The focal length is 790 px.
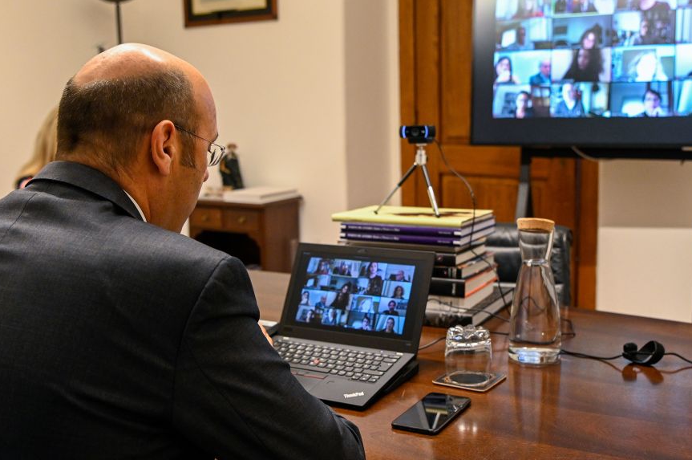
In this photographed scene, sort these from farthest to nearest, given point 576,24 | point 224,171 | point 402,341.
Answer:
point 224,171 > point 576,24 > point 402,341

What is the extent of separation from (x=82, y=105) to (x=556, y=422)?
33.0 inches

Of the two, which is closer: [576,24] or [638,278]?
[576,24]

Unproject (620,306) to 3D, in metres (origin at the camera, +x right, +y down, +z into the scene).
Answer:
(1.32, 0.37, 3.79)

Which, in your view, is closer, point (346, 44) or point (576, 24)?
point (576, 24)

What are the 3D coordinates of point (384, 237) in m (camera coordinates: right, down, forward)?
(0.09, 0.02, 1.84)

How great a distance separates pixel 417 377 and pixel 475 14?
86.5 inches

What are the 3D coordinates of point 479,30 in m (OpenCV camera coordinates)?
(0.56, -0.83, 3.27)

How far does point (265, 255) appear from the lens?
422cm

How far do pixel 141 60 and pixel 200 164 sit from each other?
182mm

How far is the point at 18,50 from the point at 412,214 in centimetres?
351

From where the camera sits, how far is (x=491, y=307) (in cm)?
190

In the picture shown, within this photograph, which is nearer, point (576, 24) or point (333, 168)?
point (576, 24)

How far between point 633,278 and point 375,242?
230 centimetres

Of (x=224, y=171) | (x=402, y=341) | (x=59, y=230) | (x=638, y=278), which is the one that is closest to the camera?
(x=59, y=230)

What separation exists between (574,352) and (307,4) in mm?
3151

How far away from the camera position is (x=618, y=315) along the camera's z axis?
182 centimetres

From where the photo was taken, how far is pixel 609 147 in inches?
123

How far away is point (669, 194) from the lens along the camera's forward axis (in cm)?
359

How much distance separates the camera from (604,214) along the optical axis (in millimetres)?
3772

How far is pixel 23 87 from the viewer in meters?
4.61

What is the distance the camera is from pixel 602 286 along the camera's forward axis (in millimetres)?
3847

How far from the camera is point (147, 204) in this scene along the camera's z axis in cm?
113
